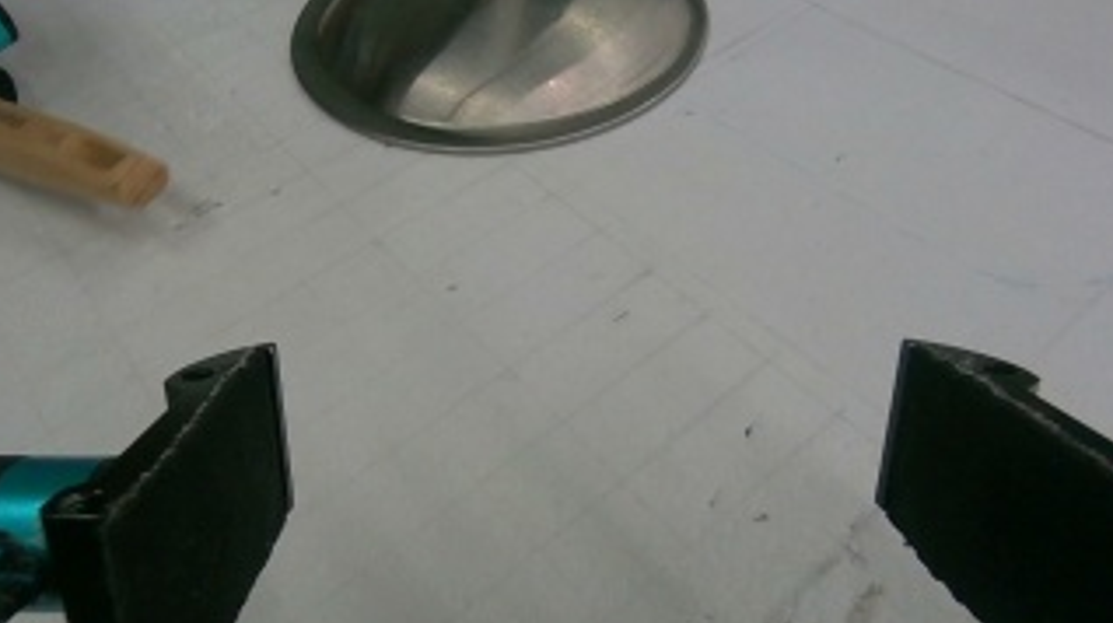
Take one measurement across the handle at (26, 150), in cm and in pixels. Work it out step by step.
True span ~ 2.1 cm
Edges: (17, 178), (39, 112)
Apparent span = sqrt((39 - 17)**2 + (178 - 112)**2) = 70 px
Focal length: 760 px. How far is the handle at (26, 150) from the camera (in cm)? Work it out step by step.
Distance = focal length * true span / apparent span = 760 * 2.1 / 70 = 22.8 cm
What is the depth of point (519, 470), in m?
0.17
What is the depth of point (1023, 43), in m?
0.24
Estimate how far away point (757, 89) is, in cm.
24.0
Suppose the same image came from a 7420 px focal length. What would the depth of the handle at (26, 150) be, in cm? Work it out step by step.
Distance = focal length * true span / apparent span = 7420 * 2.1 / 70 = 222.6 cm
